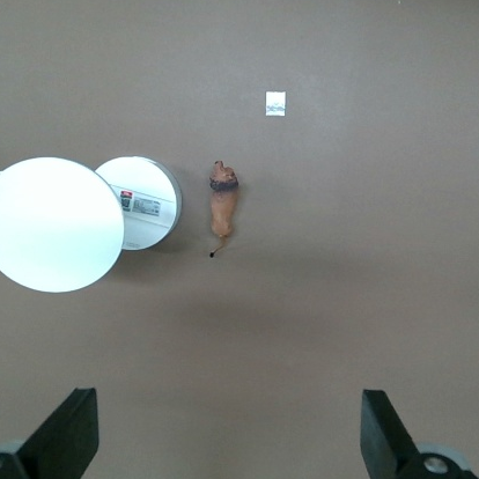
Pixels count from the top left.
Can you tell which is nearer the fingertips, the lion statue near column 221, row 204 or the white stand near column 50, row 222? Reply in plain English.
Weighing the lion statue near column 221, row 204 against the white stand near column 50, row 222, the one closer to the hand is the white stand.
